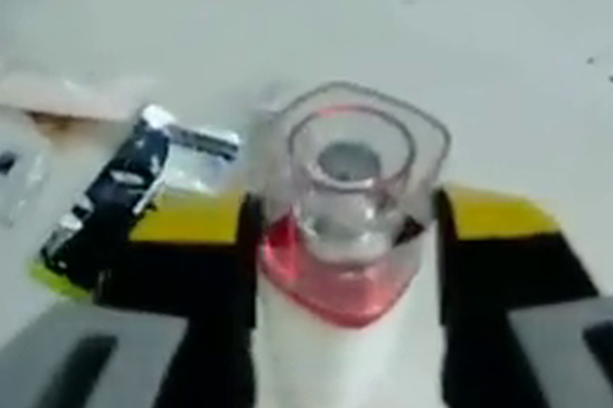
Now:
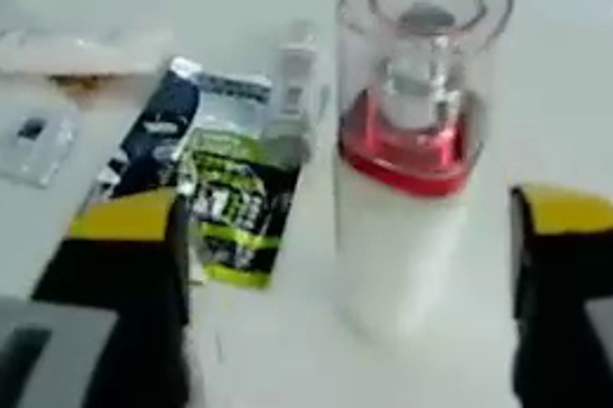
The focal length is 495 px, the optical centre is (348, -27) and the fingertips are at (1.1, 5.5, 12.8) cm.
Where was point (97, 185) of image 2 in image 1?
[60, 229]
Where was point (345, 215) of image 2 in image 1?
[273, 317]
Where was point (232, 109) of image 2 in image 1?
[199, 166]
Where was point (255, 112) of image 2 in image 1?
[222, 170]
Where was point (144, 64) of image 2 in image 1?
[117, 111]
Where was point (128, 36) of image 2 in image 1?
[105, 79]
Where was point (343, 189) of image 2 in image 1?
[269, 298]
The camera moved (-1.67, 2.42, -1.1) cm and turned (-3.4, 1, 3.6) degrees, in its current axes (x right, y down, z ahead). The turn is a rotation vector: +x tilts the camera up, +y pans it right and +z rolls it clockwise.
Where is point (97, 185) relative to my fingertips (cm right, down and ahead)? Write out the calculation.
Match in image 1: (60, 229)
Lens distortion: too large to triangulate
Depth ≈ 24.1 cm
Right of the camera ≈ -14.5 cm
Down from the camera ≈ 12.3 cm
From the fingertips = (right, down, depth) - fingertips = (-14.5, 12.3, 24.1) - (1.1, 5.5, 12.8) = (-15.6, 6.8, 11.3) cm
Between the fingers? no
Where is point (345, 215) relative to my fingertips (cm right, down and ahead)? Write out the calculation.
Match in image 1: (273, 317)
Lens distortion: too large to triangulate
Depth ≈ 13.7 cm
Right of the camera ≈ -0.1 cm
Down from the camera ≈ 7.3 cm
From the fingertips = (right, down, depth) - fingertips = (-0.1, 7.3, 13.7) - (1.1, 5.5, 12.8) = (-1.2, 1.8, 0.9) cm
Between the fingers? maybe
